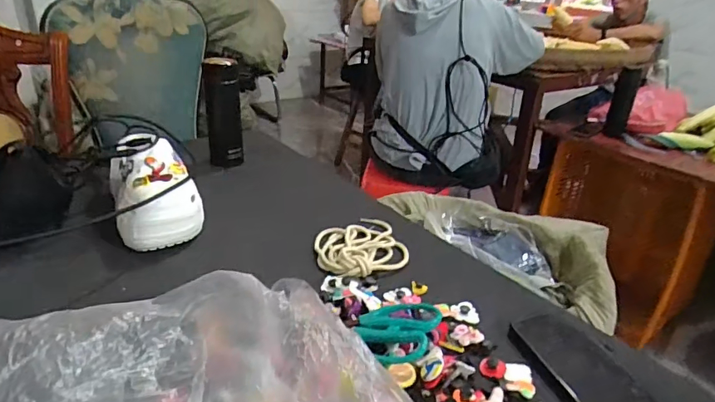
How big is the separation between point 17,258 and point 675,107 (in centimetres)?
185.6

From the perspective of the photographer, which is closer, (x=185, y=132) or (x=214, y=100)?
(x=214, y=100)

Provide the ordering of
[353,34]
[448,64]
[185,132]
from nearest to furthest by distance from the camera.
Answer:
[448,64]
[185,132]
[353,34]

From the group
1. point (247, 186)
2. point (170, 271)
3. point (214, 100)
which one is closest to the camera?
point (170, 271)

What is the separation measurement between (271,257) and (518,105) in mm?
1055

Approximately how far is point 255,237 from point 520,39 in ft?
3.477

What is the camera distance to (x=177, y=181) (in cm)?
65.8

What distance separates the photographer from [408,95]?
140.2 cm

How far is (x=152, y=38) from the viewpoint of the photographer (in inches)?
56.02

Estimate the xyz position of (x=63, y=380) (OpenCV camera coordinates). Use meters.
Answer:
(-0.212, 0.130, 0.341)

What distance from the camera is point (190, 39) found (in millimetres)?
1485

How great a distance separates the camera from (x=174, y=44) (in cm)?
146.2

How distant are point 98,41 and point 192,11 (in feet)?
0.931

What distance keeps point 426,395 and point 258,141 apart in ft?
2.633

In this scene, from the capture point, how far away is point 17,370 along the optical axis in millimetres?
335

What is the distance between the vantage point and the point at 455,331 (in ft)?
1.677

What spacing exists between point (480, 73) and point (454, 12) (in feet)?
0.646

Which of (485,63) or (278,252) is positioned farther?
(485,63)

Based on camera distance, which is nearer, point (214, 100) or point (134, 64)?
point (214, 100)

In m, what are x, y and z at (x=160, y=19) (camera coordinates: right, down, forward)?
(-0.589, -0.542, 1.410)

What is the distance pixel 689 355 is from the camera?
208.9cm

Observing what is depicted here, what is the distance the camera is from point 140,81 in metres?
1.454

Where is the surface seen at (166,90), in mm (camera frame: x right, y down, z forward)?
(-611, -352, 1512)
